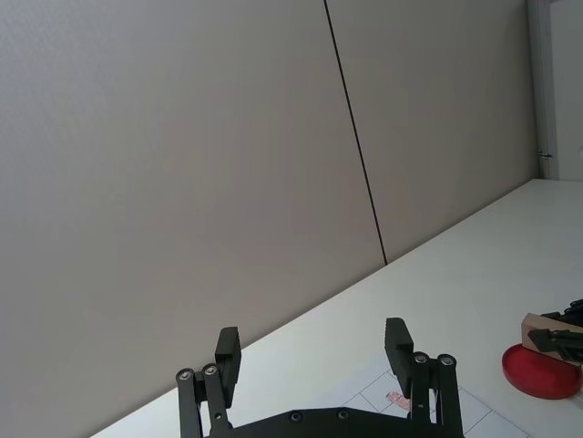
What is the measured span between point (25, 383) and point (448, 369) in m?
0.436

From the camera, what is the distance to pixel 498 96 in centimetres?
68.2

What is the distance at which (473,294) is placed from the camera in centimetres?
47.3

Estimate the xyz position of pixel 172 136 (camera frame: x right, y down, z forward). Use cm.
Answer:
(-14.1, -9.0, 42.1)

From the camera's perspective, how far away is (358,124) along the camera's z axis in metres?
0.542

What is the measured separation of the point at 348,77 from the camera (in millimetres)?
524

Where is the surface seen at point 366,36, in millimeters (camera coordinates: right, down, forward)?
(109, -262, 529)

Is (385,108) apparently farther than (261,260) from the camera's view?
Yes

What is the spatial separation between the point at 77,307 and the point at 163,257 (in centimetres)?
10.4

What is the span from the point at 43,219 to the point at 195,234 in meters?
0.160

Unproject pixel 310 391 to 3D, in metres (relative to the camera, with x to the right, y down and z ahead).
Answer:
(0.019, 0.192, 0.387)

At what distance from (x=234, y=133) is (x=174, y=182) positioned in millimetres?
97

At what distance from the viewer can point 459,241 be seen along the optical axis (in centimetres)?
60.6

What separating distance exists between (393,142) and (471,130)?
0.624 feet

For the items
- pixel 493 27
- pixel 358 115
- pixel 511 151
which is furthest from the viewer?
pixel 511 151

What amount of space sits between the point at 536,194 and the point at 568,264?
26.0 centimetres

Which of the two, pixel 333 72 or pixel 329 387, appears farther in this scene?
pixel 333 72

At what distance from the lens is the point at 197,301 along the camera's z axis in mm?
459

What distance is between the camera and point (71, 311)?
0.393 metres

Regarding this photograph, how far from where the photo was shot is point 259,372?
0.432 meters

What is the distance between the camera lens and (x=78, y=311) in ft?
1.301

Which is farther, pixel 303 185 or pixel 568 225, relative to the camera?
pixel 568 225

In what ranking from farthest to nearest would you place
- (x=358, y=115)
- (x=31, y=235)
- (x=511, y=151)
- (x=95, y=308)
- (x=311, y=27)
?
1. (x=511, y=151)
2. (x=358, y=115)
3. (x=311, y=27)
4. (x=95, y=308)
5. (x=31, y=235)
